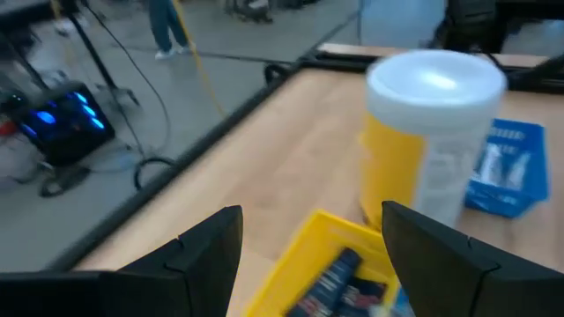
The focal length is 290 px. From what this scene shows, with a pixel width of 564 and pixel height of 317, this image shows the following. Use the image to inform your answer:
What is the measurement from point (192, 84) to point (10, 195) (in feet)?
5.637

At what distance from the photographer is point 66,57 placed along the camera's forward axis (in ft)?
9.183

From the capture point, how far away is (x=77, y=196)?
5.998 feet

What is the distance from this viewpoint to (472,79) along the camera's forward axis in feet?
0.754

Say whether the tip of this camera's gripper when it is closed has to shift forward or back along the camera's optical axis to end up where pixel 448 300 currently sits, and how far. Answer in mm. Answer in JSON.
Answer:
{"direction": "back", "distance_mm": 40}

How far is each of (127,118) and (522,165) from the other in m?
2.803

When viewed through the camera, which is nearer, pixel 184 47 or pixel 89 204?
pixel 89 204

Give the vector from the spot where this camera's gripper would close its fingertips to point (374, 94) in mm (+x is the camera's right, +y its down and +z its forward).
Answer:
(67, -76, 132)

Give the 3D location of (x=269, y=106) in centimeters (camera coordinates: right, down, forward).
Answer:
(-3.5, -13.1, 67.1)

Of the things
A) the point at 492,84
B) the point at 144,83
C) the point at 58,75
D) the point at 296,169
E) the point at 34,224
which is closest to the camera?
the point at 492,84

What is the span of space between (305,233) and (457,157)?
0.174m

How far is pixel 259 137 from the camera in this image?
1.903 ft

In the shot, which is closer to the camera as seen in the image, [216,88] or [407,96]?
[407,96]

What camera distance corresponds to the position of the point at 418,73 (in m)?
0.250

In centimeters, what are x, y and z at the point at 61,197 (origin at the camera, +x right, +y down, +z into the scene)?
(-145.3, 23.4, 183.9)

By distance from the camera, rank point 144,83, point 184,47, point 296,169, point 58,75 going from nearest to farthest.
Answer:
point 296,169, point 58,75, point 144,83, point 184,47

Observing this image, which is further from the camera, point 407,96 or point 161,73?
point 161,73

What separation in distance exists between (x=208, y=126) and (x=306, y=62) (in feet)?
5.308

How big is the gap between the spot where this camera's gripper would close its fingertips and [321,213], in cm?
23.6

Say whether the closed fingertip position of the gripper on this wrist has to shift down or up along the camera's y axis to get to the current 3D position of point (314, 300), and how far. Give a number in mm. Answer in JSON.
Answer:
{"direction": "down", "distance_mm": 130}

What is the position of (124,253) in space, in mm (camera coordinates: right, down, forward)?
(-230, 132, 408)

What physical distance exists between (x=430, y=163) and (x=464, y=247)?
18.8cm

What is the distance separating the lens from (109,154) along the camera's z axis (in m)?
2.167

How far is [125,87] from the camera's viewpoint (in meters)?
3.101

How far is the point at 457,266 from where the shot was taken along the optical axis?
66 mm

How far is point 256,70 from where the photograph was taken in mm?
2970

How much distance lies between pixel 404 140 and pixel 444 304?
0.598ft
